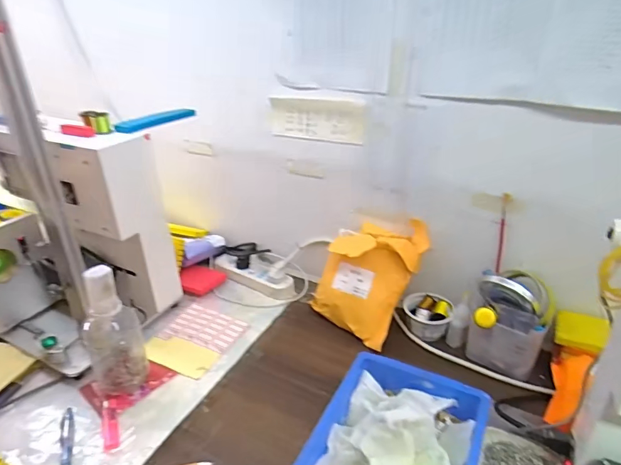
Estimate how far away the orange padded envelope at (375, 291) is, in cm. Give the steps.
Opposite edges: (421, 220), (363, 343)
Physical span ~ 24.0 cm
Span in the image = sqrt((421 - 363)**2 + (343 - 220)**2) = 136 px
Focal length ~ 420 px
Depth = focal length * physical span / span in the image = 420 * 24.0 / 136 = 74.1 cm
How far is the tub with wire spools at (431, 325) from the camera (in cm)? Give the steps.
Opposite edges: (401, 307), (453, 307)
Physical span ~ 9.0 cm
Span in the image = 453 - 401 = 52 px
Depth = focal length * physical span / span in the image = 420 * 9.0 / 52 = 72.7 cm
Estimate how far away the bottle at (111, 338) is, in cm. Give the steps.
Opposite edges: (93, 267), (130, 394)
Physical span ~ 19.3 cm
Span in the image = sqrt((130 - 93)**2 + (394 - 267)**2) = 132 px
Depth = focal length * physical span / span in the image = 420 * 19.3 / 132 = 61.4 cm
